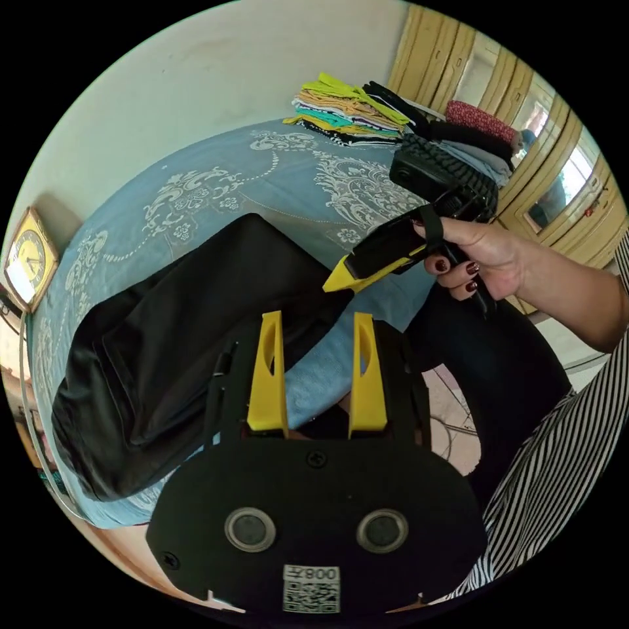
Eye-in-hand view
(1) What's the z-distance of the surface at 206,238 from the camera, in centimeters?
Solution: around 33.2cm
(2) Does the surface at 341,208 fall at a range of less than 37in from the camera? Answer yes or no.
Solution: yes
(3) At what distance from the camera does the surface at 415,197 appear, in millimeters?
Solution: around 448mm
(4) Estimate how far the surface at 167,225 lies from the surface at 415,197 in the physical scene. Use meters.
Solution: around 0.706m
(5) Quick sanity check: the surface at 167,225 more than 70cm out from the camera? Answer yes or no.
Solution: no
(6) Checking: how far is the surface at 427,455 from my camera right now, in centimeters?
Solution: around 4.5cm
